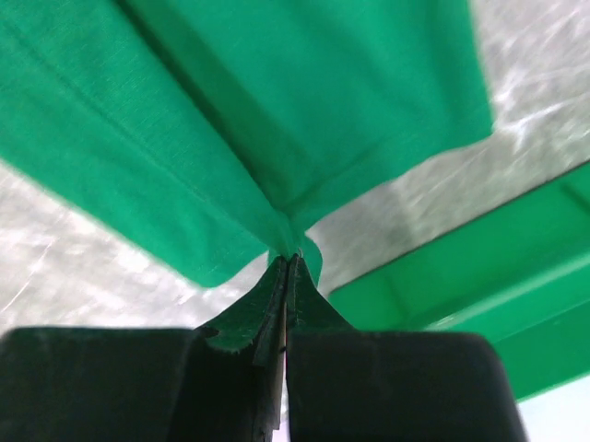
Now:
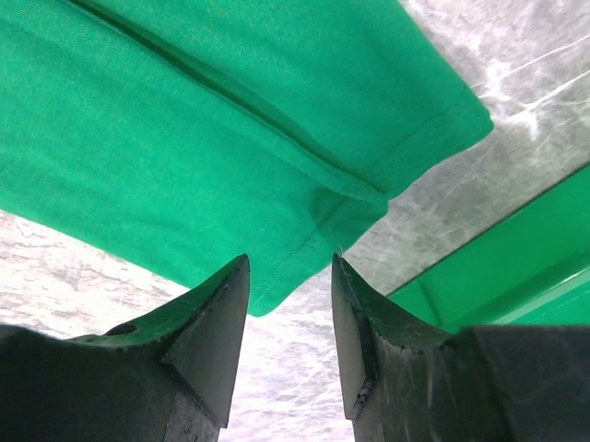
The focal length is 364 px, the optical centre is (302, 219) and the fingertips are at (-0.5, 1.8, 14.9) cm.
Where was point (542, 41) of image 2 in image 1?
[555, 60]
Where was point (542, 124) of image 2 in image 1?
[525, 140]
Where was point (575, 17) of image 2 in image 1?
[582, 48]
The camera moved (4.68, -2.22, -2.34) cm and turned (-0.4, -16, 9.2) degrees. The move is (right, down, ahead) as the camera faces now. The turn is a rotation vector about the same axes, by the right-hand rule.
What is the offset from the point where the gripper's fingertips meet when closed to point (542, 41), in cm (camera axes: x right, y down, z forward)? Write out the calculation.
In image 1: (555, 60)
Lens distortion: small
Without the rotation = (555, 60) rotated by (0.4, 16, -9.2) degrees = (707, -48)
Parallax in x = 707 - 542 = 165 px
Pixels from centre = 707 - 302 = 405 px
Depth = (focal length × move right - pixels from centre × move ahead) / parallax = (364 × 4.68 - 405 × (-2.34)) / 165 = (1703.52 - (-947.7)) / 165 = 2651.22 / 165 = 16.1 cm
Right of the camera ≈ 10.8 cm
Down from the camera ≈ -8.0 cm
From the fingertips = (right, down, depth) - fingertips = (10.8, -8.0, 16.1) - (-0.5, 1.8, 14.9) = (11.3, -9.8, 1.2) cm
Between the fingers? no
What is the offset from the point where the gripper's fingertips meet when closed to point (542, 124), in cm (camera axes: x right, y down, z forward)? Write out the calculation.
In image 1: (525, 140)
Lens distortion: small
Without the rotation = (525, 140) rotated by (0.4, 16, -9.2) degrees = (677, 64)
Parallax in x = 677 - 542 = 135 px
Pixels from centre = 677 - 302 = 375 px
Depth = (focal length × move right - pixels from centre × move ahead) / parallax = (364 × 4.68 - 375 × (-2.34)) / 135 = (1703.52 - (-877.5)) / 135 = 2581.02 / 135 = 19.1 cm
Right of the camera ≈ 12.8 cm
Down from the camera ≈ -5.0 cm
From the fingertips = (right, down, depth) - fingertips = (12.8, -5.0, 19.1) - (-0.5, 1.8, 14.9) = (13.3, -6.8, 4.2) cm
Between the fingers? no
